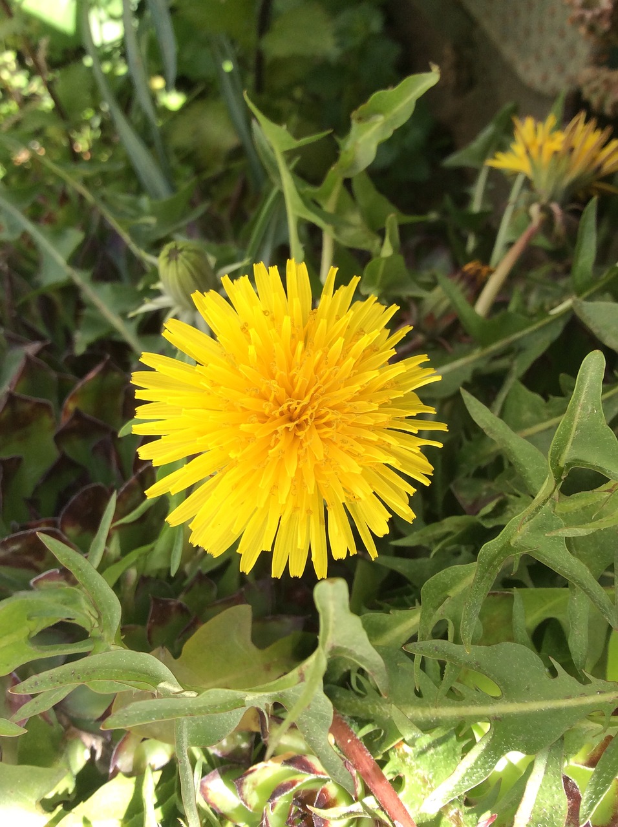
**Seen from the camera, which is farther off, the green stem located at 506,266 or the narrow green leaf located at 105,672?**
green stem

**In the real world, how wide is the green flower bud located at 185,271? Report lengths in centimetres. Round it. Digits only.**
1

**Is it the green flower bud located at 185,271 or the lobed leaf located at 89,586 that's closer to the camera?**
lobed leaf

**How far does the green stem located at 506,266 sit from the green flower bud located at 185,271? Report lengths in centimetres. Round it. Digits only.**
7

